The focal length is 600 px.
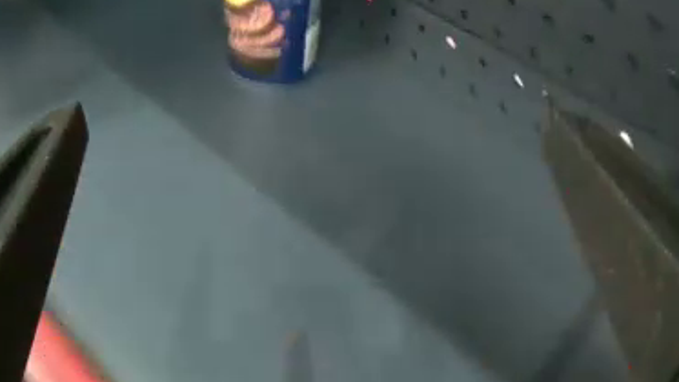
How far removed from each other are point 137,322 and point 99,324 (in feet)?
0.06

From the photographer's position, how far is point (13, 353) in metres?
0.09

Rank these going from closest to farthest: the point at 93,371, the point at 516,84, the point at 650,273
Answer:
1. the point at 650,273
2. the point at 93,371
3. the point at 516,84

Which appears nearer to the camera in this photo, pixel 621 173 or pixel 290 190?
pixel 621 173

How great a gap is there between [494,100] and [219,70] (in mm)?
190

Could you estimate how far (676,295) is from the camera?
0.09m

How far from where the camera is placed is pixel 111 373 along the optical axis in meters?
0.29

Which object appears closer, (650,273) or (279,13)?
(650,273)

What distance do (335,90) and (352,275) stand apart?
0.467 feet

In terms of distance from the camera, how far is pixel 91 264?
318mm

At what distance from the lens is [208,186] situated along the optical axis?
1.169 ft

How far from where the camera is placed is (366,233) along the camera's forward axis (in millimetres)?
350

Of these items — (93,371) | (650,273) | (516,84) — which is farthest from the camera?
(516,84)

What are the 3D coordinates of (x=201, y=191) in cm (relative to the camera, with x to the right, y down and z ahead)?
(-8.4, 0.0, 35.4)

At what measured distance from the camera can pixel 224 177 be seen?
36.2 centimetres

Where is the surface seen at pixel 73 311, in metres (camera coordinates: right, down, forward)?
(-0.138, 0.063, 0.302)

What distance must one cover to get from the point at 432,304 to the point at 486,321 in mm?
29

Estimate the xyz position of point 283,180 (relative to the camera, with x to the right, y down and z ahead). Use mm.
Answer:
(-35, -6, 365)

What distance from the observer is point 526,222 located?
36.5cm

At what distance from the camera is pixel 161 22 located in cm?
43.4

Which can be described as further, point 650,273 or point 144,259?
point 144,259

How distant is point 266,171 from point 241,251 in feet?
0.19

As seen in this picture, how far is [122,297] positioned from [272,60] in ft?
0.58
